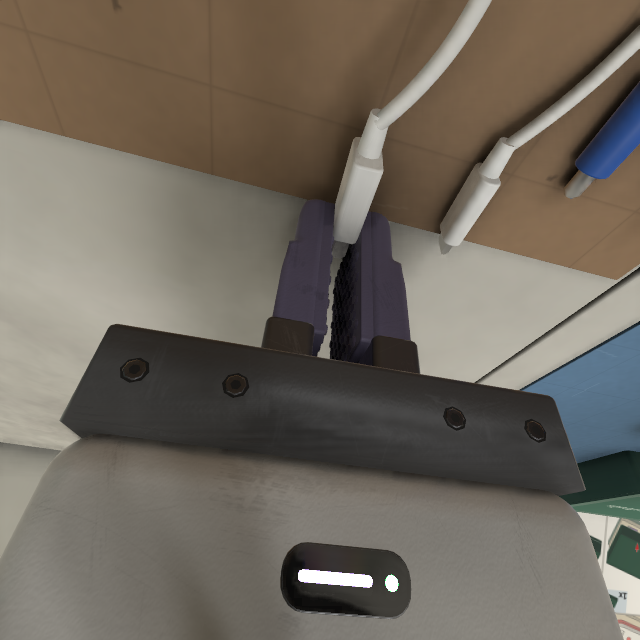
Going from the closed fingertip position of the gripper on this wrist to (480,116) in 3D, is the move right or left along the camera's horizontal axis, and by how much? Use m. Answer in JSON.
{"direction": "right", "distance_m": 0.042}

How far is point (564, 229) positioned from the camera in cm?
13.1

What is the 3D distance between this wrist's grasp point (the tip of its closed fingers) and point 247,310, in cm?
8.3

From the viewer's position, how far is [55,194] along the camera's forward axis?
14.0cm

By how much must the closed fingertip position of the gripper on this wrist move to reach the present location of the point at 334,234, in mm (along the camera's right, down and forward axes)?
(-1, 0, -21)

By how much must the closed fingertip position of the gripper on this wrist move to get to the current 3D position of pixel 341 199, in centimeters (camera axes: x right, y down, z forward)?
(0.1, -0.8, -2.9)

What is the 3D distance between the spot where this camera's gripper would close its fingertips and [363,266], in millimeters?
33

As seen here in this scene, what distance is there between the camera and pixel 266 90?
0.332 ft

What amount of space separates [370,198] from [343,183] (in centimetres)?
1.1

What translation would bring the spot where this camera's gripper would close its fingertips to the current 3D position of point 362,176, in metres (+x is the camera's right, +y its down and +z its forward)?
(0.006, -0.011, -0.038)

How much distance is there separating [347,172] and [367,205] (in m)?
0.011

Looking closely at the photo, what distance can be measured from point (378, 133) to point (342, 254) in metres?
0.039

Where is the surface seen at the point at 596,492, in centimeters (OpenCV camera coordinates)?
(26.9, 16.8, 33.4)

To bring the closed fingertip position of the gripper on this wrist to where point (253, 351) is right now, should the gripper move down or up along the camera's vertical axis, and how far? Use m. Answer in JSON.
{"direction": "down", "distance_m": 0.033}

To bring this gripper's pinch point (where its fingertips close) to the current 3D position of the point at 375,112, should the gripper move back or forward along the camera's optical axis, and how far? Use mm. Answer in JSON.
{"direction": "back", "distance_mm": 43}

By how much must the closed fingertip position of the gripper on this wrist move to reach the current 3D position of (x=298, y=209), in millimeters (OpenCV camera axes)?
(-14, -17, 8)

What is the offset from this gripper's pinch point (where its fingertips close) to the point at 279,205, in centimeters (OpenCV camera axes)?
(-2.2, -1.8, 0.7)

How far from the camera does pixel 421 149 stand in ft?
0.365

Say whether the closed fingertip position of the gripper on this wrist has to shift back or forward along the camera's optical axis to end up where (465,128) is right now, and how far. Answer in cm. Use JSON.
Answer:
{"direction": "back", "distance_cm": 2.3}

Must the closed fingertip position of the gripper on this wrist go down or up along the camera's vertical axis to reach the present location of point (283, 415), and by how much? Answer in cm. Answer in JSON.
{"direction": "down", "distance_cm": 4.4}
